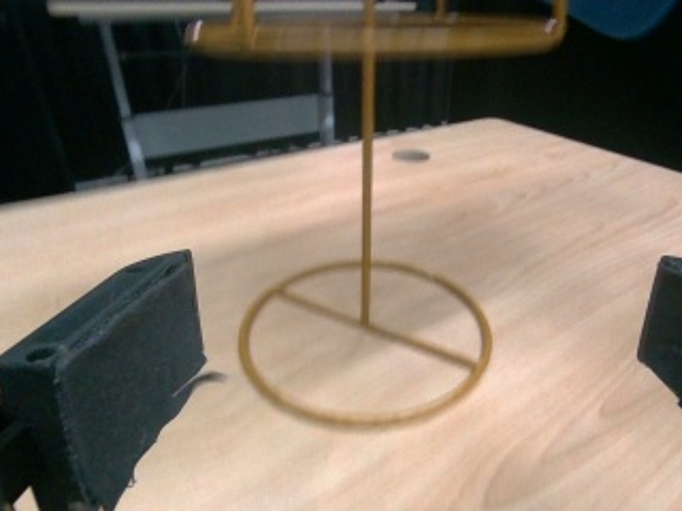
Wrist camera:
Estimate the distance between the camera and point x=184, y=282.
A. 9 centimeters B. 12 centimeters C. 4 centimeters D. 6 centimeters
A
What distance is point x=156, y=388 from the camera at?
A. 8 centimeters B. 5 centimeters
A
What's the distance between point x=408, y=337 and point x=674, y=375?
A. 21 centimeters B. 14 centimeters C. 48 centimeters D. 32 centimeters
A
